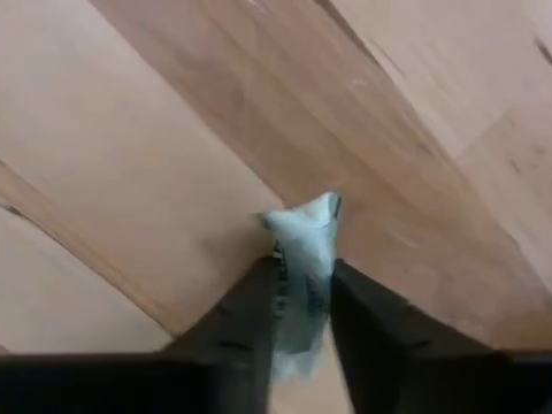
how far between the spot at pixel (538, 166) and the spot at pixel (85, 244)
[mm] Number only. 135
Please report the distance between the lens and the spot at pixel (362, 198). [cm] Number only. 10.9
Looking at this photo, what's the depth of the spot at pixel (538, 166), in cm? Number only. 11.0
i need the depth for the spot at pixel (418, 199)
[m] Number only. 0.110
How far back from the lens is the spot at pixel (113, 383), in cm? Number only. 3.4
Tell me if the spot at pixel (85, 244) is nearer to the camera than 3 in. Nope
